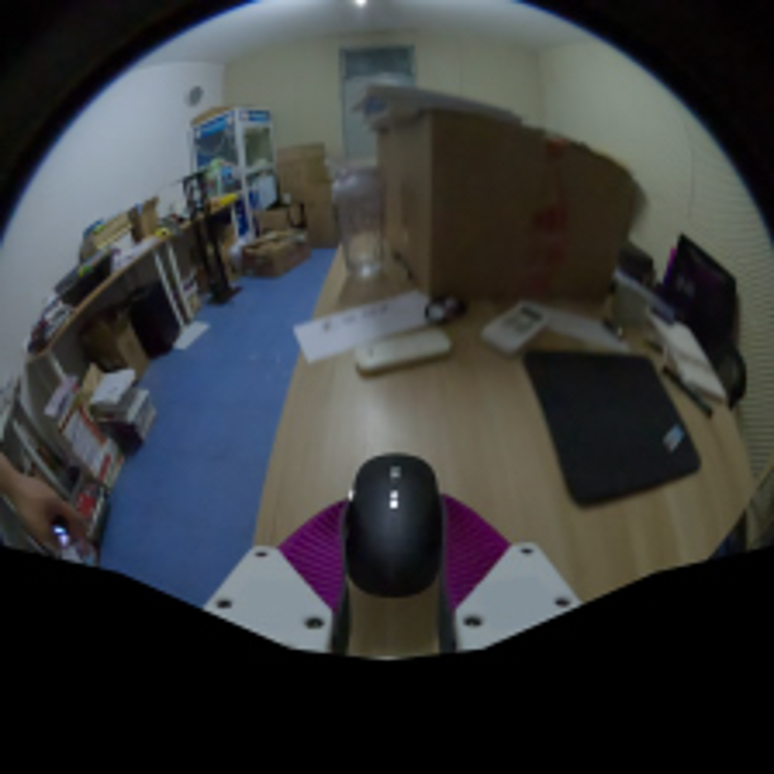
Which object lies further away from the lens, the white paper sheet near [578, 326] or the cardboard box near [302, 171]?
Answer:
cardboard box
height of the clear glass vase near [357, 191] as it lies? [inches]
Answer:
8.0
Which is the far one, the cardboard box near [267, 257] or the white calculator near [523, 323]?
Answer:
cardboard box
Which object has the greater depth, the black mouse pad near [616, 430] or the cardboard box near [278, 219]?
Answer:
cardboard box
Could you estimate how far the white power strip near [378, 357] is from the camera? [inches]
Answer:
13.9
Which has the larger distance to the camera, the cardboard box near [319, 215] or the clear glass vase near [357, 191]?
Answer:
cardboard box
